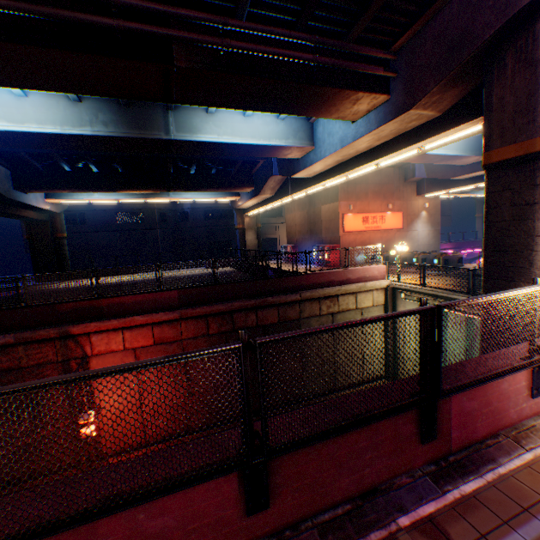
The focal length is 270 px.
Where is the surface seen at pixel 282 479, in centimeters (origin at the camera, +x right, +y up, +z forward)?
(13, -223, 291)

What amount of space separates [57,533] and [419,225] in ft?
102

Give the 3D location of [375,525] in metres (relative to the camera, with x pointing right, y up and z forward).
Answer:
(1.14, -2.77, 2.96)

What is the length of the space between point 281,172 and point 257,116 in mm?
5809

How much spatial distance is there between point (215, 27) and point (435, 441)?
10423 millimetres

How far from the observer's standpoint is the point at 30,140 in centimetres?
1144

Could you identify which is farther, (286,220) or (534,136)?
(286,220)

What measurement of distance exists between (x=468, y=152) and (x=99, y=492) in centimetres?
2417

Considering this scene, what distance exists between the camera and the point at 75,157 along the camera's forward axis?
18944mm

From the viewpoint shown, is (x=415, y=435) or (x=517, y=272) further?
(x=517, y=272)

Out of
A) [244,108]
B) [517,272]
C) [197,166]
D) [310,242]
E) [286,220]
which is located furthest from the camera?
[286,220]

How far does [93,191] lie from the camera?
73.2 ft

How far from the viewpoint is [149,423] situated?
12607 mm

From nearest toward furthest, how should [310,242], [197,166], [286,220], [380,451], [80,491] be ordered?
[80,491], [380,451], [197,166], [310,242], [286,220]

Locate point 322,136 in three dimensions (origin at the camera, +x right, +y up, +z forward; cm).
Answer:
(264, 671, 1387)

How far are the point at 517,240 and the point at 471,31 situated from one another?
5.46 metres

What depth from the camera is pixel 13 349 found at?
10630 millimetres

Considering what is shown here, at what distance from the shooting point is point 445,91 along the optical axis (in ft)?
27.3

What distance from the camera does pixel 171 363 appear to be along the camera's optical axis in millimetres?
2251

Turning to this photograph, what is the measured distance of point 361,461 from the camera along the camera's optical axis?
327 cm

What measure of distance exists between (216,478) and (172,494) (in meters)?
0.41

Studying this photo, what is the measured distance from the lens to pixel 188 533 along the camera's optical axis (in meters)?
2.61

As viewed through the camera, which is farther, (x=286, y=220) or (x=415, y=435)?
(x=286, y=220)
